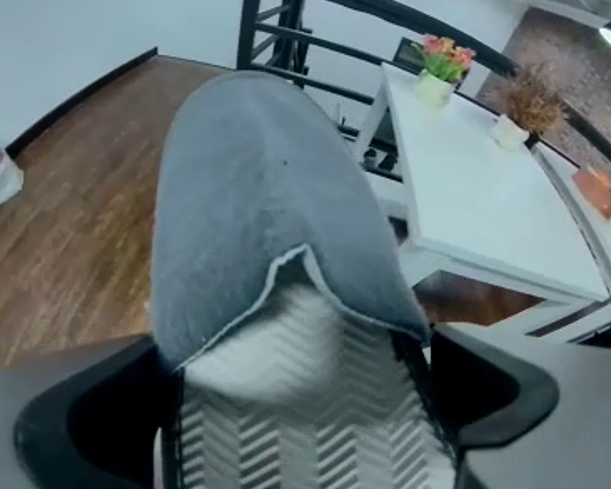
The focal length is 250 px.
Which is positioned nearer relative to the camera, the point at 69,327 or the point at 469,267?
the point at 469,267

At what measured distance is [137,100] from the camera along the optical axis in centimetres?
150.9

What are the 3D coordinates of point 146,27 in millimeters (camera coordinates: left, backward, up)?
(1497, -1575, 1996)

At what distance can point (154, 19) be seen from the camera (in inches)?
63.06

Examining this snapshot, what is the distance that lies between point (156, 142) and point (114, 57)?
3.796 feet

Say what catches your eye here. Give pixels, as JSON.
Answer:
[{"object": "slipper", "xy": [276, 284]}]

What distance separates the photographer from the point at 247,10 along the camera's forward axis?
73.6cm

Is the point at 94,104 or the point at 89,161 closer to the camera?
the point at 89,161

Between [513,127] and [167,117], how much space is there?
192.6 cm

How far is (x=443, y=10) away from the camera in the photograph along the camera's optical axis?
9.931ft

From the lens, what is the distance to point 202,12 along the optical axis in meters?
1.846

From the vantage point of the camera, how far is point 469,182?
18.16 inches

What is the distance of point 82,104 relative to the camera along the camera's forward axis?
1.333 meters

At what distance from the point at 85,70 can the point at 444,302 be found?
2.903 metres

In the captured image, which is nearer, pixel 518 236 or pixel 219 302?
pixel 219 302

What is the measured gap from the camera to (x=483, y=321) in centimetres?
128.4

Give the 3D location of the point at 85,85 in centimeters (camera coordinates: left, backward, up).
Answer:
(170.8, -131.1, 117.9)

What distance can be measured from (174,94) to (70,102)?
823 mm
